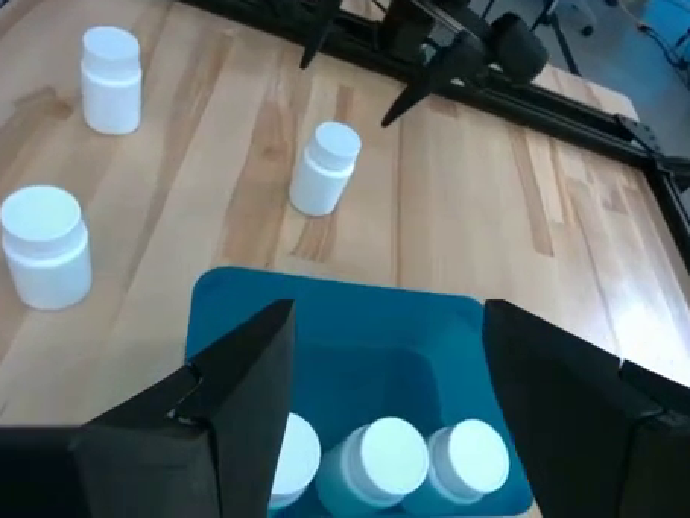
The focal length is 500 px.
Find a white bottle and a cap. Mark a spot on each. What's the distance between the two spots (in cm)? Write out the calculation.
White bottle: at (44, 230), depth ≈ 24.4 cm
Cap: at (111, 47), depth ≈ 33.9 cm
Offset in the image plane ≈ 12.9 cm
Depth offset = 33.9 − 24.4 = 9.5 cm
Straight-line distance = √(offset in the image plane² + depth offset²) = √(12.9² + 9.5²) = 16.0 cm
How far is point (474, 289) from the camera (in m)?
0.418
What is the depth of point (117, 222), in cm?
33.7
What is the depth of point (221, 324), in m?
0.296
